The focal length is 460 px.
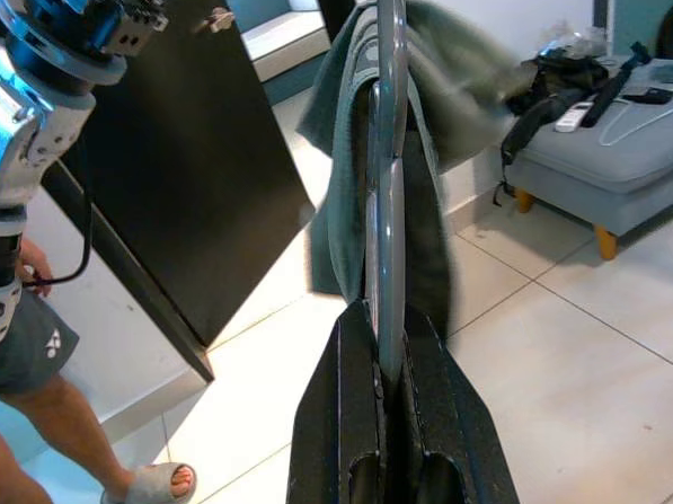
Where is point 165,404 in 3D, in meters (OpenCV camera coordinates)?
(-0.466, 0.411, 1.233)

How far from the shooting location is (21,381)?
79.9 centimetres

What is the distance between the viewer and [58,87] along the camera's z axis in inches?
10.13

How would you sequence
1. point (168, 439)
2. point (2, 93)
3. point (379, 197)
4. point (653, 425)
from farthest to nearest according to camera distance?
point (168, 439) > point (653, 425) > point (2, 93) > point (379, 197)

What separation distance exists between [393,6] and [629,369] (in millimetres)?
1063

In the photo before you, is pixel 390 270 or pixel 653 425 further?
pixel 653 425

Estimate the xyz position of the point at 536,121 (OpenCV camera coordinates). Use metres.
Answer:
(0.479, -0.316, 1.105)

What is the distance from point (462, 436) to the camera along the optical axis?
6.6 cm

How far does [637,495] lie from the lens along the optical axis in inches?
31.27

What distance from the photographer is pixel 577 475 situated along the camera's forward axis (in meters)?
0.836

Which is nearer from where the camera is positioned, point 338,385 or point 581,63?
point 338,385

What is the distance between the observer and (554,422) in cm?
90.4

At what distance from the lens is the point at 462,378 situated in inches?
3.11

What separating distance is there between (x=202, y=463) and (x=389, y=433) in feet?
3.845

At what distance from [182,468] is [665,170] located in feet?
4.112

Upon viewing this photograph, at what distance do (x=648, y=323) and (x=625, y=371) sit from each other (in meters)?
0.134

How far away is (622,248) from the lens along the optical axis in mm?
1153
